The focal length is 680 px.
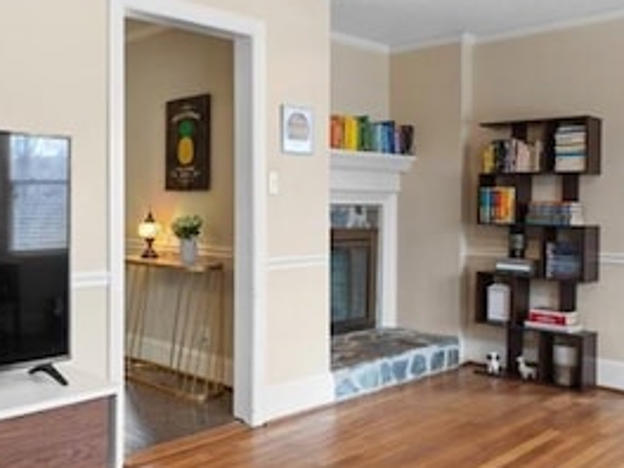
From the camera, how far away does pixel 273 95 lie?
12.1 feet

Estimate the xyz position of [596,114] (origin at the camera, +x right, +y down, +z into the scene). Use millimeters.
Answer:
(1815, -795, 4828)

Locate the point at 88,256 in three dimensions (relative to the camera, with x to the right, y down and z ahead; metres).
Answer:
(-0.97, 0.10, 2.80)

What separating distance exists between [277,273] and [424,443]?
3.67 feet

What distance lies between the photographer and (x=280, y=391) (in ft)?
12.4

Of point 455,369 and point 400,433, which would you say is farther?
point 455,369

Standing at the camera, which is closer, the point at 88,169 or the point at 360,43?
the point at 88,169

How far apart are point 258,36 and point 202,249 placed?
1.46 m

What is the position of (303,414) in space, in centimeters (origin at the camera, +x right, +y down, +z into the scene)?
(-8, 100, 386)

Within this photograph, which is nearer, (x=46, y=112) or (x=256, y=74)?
(x=46, y=112)

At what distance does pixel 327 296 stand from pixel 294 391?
1.92 feet

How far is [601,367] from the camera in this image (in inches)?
192

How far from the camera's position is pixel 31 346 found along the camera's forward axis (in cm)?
231

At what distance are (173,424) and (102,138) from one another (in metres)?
1.59

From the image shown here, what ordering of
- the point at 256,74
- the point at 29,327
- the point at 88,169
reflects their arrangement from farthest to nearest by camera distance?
1. the point at 256,74
2. the point at 88,169
3. the point at 29,327

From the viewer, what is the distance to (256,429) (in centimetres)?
358

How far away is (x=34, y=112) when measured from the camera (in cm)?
258

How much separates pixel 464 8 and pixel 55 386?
11.4 feet

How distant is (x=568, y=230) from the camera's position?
4.87 meters

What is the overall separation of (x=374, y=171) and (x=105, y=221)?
279 cm

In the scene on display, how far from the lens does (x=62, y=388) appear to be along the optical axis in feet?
7.38

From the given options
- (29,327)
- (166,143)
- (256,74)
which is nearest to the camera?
(29,327)

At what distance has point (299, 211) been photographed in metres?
3.89
